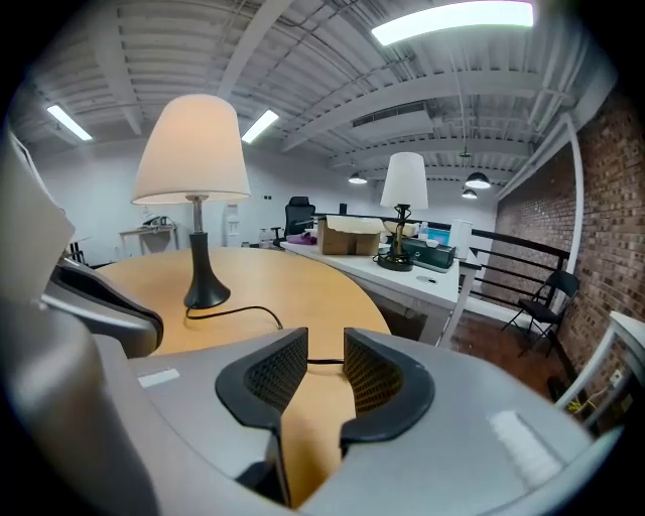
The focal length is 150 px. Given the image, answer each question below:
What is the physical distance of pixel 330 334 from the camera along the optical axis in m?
0.21

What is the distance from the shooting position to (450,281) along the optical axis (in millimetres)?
385

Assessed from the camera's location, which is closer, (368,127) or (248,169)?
(368,127)

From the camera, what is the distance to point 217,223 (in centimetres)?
306.0

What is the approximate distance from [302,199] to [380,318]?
7.874 ft

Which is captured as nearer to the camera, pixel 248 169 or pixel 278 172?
pixel 248 169

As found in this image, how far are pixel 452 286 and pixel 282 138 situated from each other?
4.68 m

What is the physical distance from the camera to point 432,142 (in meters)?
2.50

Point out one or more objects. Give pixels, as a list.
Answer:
- cord (253, 307)

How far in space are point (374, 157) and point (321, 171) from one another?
180.4 centimetres

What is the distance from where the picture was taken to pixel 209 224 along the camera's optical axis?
9.596ft

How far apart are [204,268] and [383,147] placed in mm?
4593

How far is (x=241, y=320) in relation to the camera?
0.716ft

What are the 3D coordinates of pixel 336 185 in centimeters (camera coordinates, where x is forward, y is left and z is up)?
(523.1, -43.7, 247.5)

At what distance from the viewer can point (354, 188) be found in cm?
575.0

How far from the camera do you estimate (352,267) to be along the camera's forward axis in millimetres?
488

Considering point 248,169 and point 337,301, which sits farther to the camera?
point 248,169

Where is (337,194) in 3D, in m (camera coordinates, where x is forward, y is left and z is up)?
(5.355, -0.480, 2.210)
